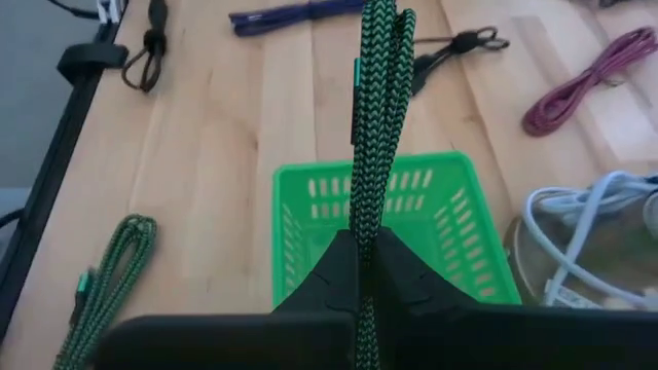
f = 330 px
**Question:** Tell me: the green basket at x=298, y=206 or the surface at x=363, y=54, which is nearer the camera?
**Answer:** surface at x=363, y=54

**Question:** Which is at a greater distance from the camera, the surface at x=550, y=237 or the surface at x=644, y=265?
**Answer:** surface at x=550, y=237

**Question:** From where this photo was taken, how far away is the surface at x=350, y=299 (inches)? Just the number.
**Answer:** 2.5

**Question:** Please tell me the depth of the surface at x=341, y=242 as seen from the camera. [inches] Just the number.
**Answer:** 3.7

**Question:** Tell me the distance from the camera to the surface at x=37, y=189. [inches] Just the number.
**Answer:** 9.7

